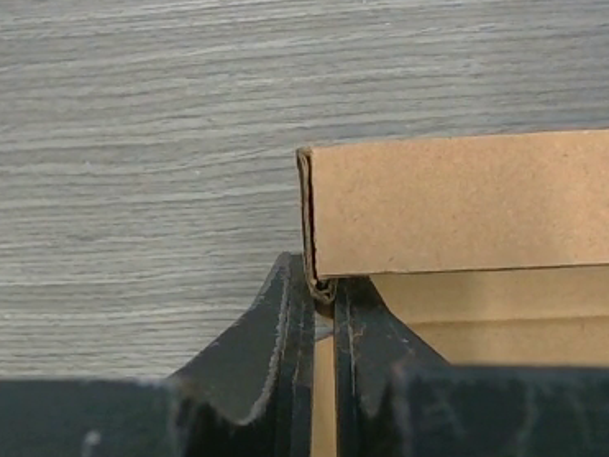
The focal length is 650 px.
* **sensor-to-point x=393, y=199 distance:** 0.110m
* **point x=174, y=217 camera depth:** 0.206m
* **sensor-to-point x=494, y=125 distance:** 0.198m
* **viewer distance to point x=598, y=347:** 0.179m
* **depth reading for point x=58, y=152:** 0.216m
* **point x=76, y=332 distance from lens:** 0.202m
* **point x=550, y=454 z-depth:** 0.032m
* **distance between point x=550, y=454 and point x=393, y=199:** 0.080m
